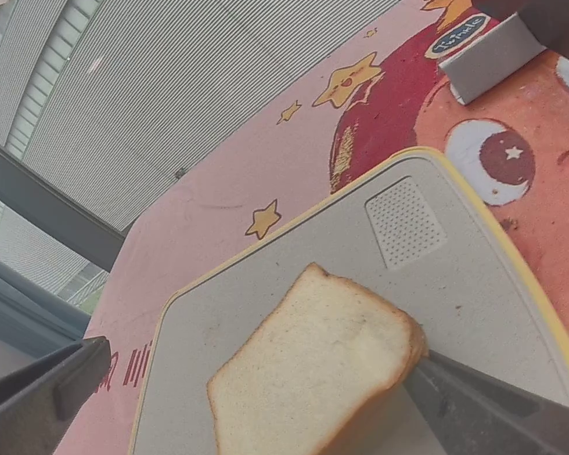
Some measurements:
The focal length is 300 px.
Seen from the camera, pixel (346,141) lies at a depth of 21.8 centimeters.
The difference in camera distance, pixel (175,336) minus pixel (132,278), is -15.9 centimeters.
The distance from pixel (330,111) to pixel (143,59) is 64.2 centimeters.
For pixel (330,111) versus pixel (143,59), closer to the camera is pixel (330,111).
